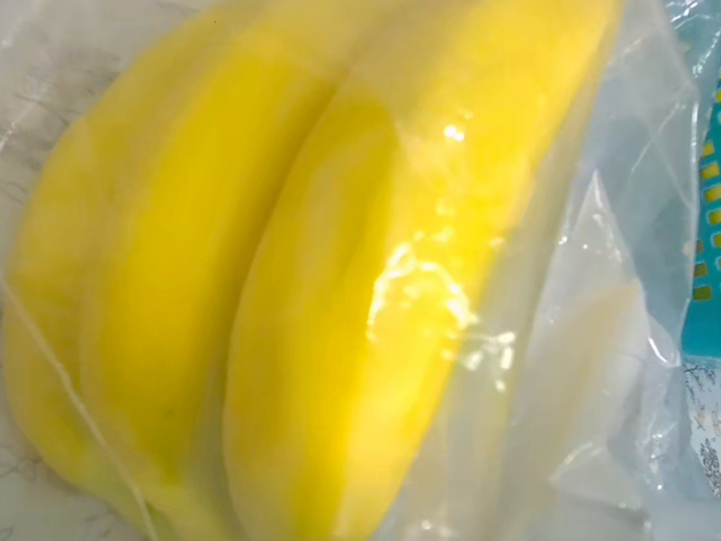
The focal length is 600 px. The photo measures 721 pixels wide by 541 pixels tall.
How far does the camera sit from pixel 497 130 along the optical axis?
77mm

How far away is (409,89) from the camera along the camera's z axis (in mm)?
75

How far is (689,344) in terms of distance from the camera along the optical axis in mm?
331

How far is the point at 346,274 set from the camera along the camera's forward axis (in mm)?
70

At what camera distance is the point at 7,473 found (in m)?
0.111

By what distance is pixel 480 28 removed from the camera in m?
0.081

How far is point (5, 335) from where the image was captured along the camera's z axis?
0.105m

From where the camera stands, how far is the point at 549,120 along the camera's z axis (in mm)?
82

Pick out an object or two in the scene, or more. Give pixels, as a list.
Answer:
- banana [315,248]
